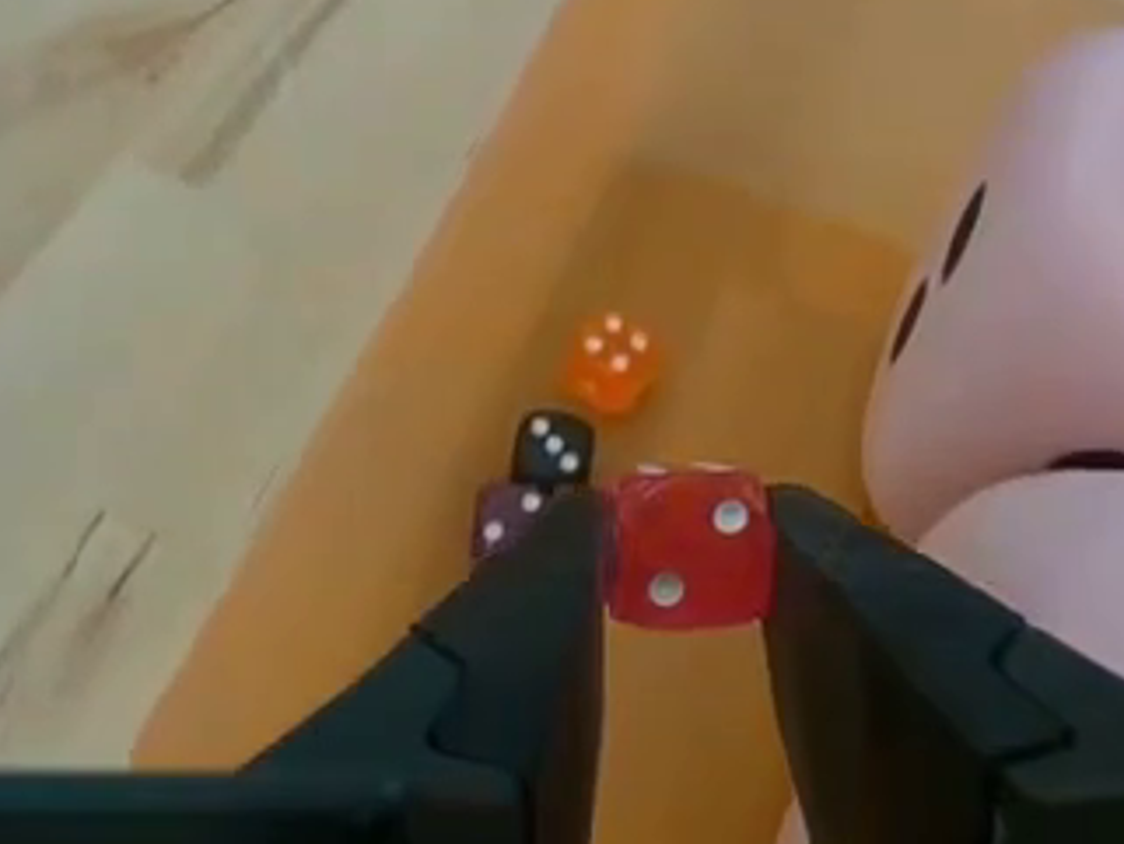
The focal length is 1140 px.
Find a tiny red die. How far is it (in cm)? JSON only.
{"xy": [695, 537], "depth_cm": 10.1}
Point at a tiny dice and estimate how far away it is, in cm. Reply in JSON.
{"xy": [554, 443], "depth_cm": 19.9}
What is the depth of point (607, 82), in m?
0.24
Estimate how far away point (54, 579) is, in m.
0.20
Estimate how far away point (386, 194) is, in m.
0.24
